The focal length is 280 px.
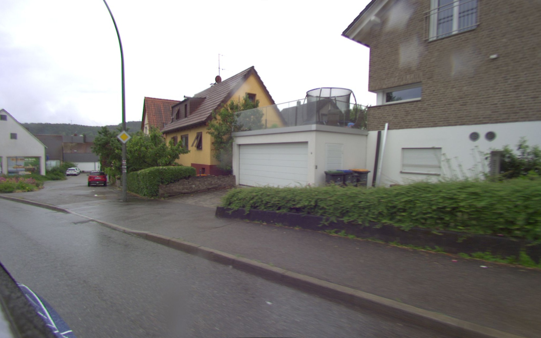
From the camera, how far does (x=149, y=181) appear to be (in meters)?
12.6

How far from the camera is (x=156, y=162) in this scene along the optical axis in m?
16.0

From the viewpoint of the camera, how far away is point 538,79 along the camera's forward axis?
8078mm

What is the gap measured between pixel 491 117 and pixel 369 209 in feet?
22.2

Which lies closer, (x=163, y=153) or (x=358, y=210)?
(x=358, y=210)

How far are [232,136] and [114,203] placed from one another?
20.9ft

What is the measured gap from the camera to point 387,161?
11723 millimetres

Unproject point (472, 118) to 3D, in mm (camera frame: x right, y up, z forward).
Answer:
(6858, 1594, 9355)

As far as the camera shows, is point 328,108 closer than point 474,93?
No

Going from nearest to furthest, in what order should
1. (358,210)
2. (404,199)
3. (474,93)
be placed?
(404,199) → (358,210) → (474,93)

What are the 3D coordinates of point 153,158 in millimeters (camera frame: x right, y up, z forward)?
(-6234, 506, 15615)

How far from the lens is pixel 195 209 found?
9.72 metres

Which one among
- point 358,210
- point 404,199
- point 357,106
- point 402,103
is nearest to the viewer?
point 404,199

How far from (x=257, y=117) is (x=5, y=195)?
17.3m

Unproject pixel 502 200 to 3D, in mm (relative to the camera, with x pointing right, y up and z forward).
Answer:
(3424, -458, 4071)

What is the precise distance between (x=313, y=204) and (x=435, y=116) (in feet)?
23.3

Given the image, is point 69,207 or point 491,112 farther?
point 69,207

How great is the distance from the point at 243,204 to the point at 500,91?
862cm

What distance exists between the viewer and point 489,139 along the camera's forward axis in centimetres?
901

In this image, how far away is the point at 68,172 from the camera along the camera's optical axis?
5510cm

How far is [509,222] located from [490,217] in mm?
213

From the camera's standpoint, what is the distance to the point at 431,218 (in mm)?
4664

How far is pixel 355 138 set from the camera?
470 inches
